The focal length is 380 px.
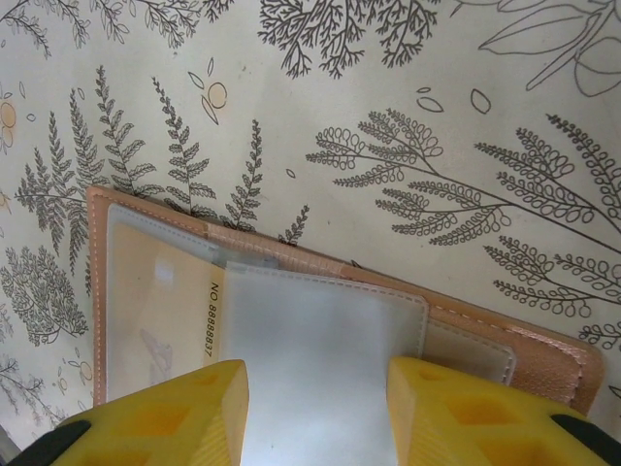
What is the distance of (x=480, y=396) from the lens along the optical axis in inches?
2.80

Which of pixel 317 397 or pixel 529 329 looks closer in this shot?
pixel 529 329

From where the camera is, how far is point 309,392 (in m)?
0.10

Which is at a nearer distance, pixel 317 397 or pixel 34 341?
pixel 317 397

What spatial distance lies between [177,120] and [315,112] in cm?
5.0

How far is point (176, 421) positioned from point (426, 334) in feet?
0.19

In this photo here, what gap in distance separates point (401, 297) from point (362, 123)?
0.140 feet

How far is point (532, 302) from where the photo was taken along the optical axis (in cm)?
8.0

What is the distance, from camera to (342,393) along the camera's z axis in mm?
100

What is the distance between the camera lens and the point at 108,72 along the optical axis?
0.435ft

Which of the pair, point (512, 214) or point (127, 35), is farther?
point (127, 35)

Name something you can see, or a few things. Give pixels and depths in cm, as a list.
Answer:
- card holder (548, 357): 7.9 cm
- greyish inner sleeve (320, 335): 9.9 cm

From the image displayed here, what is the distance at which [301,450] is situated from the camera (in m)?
0.11

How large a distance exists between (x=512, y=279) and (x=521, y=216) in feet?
0.04

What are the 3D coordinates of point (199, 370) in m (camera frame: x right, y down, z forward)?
(-0.025, 0.030, 0.083)

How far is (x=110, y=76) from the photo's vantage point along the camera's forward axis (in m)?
0.13

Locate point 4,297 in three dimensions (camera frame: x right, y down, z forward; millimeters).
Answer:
(-168, 35, 204)

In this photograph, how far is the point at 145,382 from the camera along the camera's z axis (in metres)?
0.14
